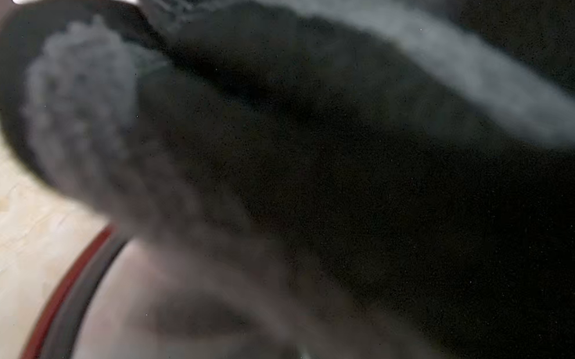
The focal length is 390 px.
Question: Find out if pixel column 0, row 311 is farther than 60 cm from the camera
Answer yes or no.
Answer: No.

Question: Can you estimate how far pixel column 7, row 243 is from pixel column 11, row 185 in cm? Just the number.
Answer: 6.7

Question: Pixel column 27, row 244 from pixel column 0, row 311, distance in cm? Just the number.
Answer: 5.1

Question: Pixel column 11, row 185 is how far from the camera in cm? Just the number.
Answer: 37.2

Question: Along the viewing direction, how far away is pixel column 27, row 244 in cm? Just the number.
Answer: 32.9

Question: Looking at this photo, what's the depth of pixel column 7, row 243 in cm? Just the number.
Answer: 33.1

